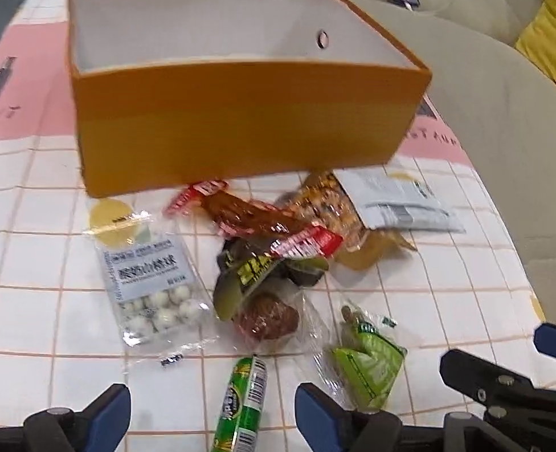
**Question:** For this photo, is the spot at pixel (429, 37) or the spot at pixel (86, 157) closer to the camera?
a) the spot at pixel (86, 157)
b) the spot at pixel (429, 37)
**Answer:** a) the spot at pixel (86, 157)

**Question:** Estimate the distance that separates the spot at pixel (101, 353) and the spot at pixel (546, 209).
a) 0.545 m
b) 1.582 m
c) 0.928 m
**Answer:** a) 0.545 m

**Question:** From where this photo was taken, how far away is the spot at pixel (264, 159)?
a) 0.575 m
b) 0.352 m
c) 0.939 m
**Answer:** b) 0.352 m

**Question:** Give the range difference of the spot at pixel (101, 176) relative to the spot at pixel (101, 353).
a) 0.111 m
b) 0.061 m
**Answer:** b) 0.061 m

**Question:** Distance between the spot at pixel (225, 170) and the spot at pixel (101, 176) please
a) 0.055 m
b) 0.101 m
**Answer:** b) 0.101 m

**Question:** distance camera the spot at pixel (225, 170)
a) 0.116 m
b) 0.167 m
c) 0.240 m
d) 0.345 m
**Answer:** d) 0.345 m

